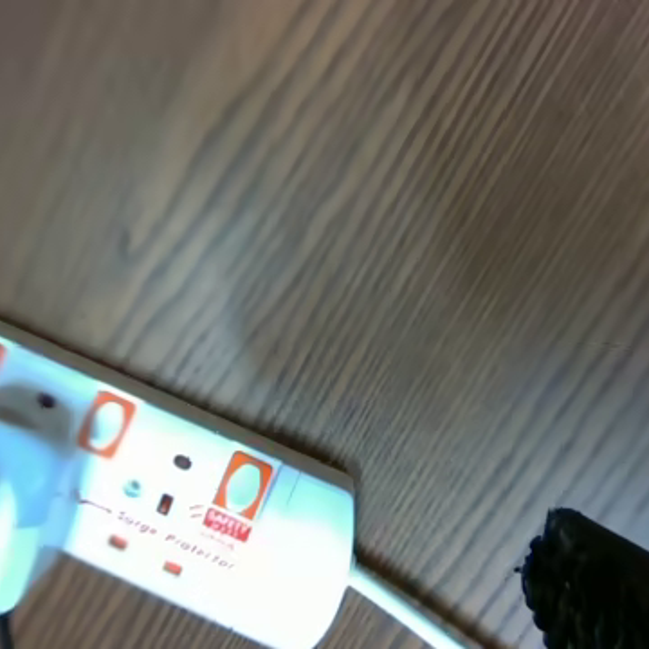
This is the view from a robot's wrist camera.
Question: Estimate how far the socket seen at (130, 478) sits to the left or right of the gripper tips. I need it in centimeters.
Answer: 5.0 cm to the left

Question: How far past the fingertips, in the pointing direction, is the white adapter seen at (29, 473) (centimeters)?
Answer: around 7.3 cm

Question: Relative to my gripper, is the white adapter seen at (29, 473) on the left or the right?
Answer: left

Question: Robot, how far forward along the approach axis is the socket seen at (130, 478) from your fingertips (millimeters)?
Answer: around 95 mm

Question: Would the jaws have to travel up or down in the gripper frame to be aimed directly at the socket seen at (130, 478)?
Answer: down

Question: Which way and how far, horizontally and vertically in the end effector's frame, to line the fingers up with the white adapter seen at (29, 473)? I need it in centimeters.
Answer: 7.5 cm to the left and 4.7 cm down

